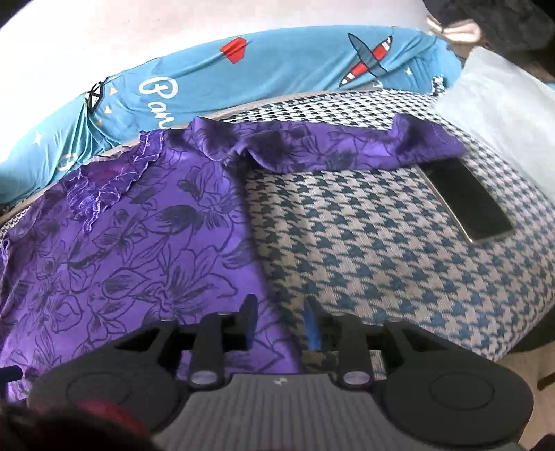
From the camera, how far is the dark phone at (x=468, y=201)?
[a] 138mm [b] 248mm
b
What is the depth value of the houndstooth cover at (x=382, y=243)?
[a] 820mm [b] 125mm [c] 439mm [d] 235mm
d
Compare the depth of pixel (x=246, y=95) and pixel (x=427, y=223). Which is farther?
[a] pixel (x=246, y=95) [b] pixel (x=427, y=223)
a
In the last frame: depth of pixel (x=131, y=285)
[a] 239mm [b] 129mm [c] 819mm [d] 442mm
a
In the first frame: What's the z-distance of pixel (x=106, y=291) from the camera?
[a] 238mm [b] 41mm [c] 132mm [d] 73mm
a
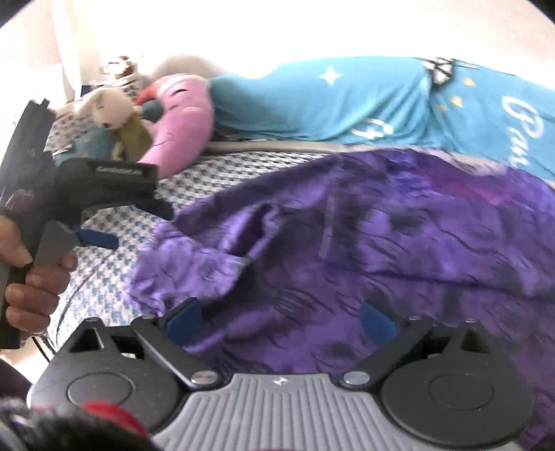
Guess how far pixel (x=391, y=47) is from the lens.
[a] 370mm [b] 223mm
a
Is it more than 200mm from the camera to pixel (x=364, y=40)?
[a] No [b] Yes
b
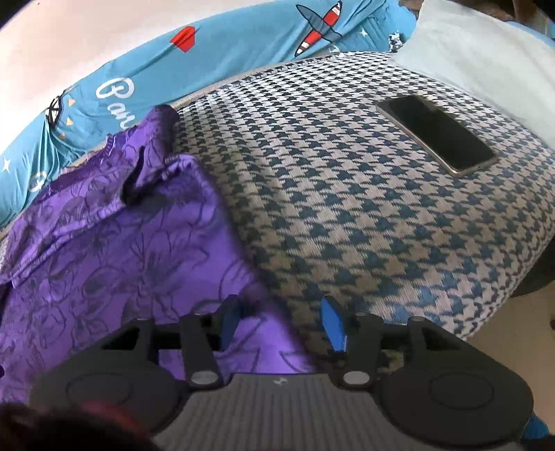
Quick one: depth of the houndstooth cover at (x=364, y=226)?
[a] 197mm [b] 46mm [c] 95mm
a
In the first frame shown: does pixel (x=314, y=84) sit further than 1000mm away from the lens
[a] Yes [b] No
b
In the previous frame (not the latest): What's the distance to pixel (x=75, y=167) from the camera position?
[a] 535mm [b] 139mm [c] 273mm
b
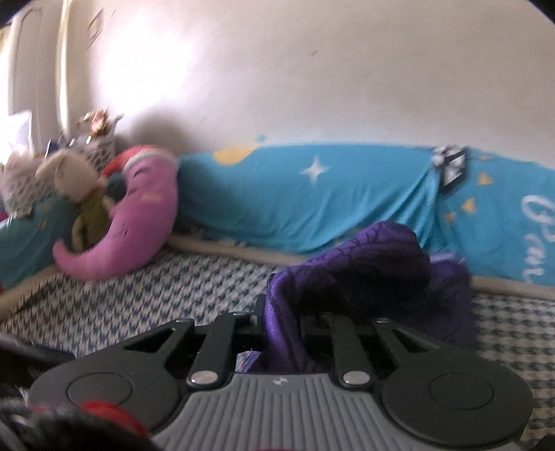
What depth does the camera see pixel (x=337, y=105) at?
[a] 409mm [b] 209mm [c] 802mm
a
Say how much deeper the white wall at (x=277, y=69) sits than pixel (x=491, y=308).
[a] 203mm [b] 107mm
a
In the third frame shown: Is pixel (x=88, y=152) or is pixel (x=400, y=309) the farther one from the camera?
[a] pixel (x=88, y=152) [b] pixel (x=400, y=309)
a
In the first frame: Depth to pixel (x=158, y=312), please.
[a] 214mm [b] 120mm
a
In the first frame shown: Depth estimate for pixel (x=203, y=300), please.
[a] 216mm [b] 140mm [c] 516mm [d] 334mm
a
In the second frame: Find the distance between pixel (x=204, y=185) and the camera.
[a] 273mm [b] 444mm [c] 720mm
b
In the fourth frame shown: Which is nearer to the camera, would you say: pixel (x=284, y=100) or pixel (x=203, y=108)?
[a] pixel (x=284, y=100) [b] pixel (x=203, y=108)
a
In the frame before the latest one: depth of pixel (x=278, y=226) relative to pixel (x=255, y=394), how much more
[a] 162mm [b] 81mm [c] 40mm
a
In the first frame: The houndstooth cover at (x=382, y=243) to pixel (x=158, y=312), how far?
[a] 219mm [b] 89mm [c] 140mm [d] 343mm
a
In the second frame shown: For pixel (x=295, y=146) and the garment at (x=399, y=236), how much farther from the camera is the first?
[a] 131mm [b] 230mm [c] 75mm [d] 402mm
b
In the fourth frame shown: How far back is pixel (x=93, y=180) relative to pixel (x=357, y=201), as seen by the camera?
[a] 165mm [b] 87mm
b
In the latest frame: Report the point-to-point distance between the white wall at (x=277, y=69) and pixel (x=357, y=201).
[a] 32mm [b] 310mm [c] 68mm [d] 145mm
b
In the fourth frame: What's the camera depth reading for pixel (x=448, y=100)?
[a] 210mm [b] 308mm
b
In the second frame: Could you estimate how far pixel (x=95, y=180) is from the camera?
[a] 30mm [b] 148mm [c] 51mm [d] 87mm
b
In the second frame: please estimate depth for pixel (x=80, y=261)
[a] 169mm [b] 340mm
b
